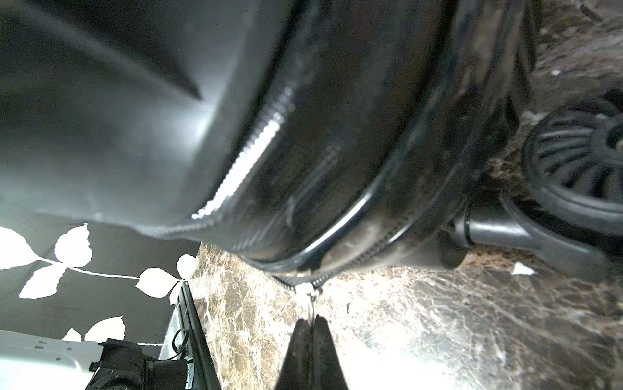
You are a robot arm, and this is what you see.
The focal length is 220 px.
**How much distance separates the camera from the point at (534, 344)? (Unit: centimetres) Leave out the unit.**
9.9

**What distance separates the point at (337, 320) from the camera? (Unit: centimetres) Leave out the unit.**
18.5

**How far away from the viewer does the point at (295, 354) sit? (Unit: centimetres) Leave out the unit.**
7.1

